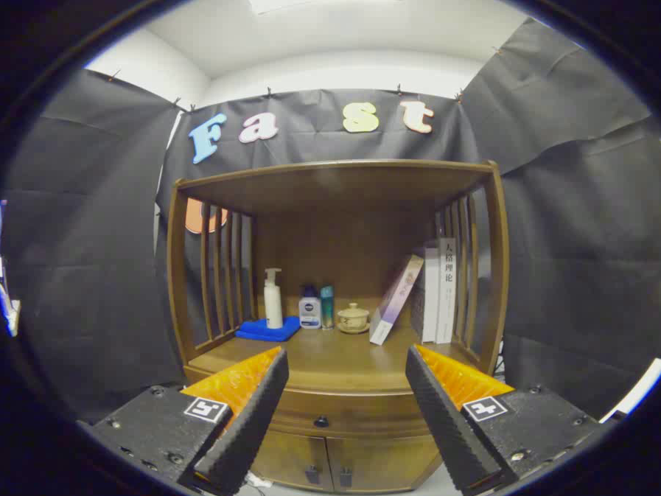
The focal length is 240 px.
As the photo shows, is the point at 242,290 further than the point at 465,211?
Yes

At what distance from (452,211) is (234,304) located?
0.595 meters

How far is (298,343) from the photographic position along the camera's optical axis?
510 mm

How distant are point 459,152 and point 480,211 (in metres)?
0.442

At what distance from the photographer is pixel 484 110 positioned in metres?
0.806

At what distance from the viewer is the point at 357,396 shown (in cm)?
28.5

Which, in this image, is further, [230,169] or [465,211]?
[230,169]

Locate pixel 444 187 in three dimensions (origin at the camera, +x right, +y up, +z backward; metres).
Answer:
(0.209, 0.131, -0.391)

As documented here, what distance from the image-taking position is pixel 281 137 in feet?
3.717

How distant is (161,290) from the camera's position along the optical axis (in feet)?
3.329

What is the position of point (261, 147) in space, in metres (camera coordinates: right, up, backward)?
(-0.380, 0.623, -1.131)

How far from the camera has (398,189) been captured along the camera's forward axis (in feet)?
1.387

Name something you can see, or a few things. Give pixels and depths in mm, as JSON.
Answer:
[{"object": "countertop", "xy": [340, 360], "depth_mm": 415}, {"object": "white pump bottle", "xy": [273, 300], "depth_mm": 597}, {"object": "thin book", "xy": [396, 300], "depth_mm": 478}, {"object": "little lidded cup", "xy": [353, 318], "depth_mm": 563}, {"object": "folded blue cloth", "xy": [265, 333], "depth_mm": 531}, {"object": "small dark knob", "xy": [321, 422], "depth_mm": 299}]

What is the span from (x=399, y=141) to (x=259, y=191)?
0.962m

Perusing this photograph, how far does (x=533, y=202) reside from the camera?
63.0 centimetres

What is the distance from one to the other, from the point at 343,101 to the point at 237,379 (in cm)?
150.4

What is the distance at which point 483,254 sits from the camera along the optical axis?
862 mm

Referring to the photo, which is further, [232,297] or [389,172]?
[232,297]
